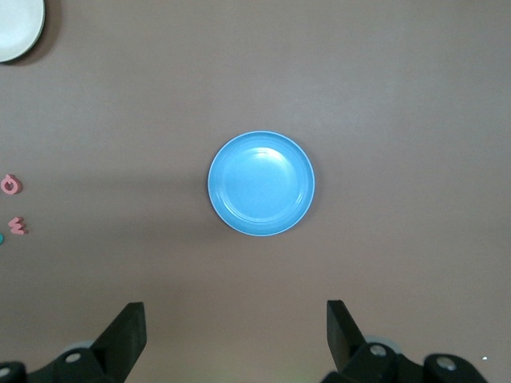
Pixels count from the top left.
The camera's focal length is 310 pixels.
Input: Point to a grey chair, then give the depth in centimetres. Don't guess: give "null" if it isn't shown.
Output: null
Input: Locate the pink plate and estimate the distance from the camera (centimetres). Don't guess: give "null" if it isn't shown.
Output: null
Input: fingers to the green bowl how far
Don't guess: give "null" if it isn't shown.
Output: null
